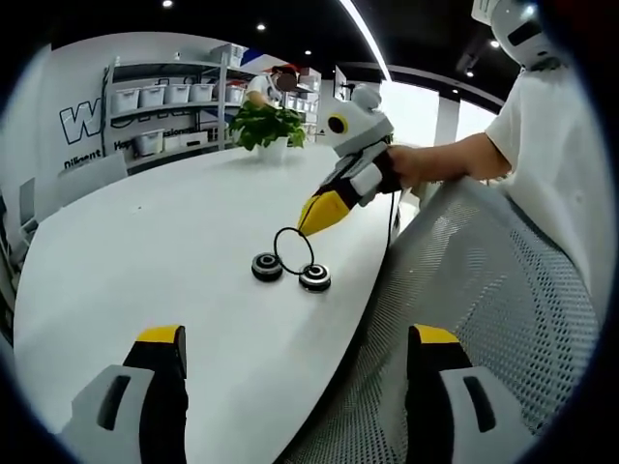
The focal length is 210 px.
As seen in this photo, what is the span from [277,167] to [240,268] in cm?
64.7

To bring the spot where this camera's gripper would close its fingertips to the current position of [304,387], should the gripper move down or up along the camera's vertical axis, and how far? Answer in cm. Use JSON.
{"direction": "down", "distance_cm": 7.9}

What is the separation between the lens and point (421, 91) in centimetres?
379.5

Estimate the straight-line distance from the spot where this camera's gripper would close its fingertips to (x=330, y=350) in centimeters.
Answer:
9.5

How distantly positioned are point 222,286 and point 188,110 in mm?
3025

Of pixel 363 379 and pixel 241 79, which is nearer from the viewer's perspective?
pixel 363 379

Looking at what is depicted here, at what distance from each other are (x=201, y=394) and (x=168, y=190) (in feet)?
2.036

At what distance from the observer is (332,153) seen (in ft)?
4.481

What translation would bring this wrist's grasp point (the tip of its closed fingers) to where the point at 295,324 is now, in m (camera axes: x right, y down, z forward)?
(-0.015, 0.039, 0.098)

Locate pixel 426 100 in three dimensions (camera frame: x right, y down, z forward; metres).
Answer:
(3.195, -3.642, 3.860)

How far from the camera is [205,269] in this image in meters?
0.272

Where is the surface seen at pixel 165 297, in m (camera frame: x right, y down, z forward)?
(-0.183, 0.079, 0.214)

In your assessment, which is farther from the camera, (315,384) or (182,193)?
(182,193)

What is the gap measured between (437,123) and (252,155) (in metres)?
5.442

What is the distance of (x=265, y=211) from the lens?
0.452m

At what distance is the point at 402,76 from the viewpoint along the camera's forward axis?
3.675 m

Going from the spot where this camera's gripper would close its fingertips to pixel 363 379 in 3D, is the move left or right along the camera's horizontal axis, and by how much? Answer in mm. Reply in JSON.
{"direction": "right", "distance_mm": 52}

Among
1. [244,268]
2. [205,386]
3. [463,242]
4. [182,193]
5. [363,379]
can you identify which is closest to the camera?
[205,386]

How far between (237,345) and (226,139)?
2874mm

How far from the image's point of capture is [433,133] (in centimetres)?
420.2

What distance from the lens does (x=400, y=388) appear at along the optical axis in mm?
118

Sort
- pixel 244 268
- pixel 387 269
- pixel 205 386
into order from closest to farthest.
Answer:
pixel 205 386 → pixel 244 268 → pixel 387 269

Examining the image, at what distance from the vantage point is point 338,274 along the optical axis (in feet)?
0.962

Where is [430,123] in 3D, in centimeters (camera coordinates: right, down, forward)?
(332.2, -302.1, 410.2)

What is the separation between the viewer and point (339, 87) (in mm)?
1727

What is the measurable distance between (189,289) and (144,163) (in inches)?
102.15

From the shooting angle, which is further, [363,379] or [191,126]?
[191,126]
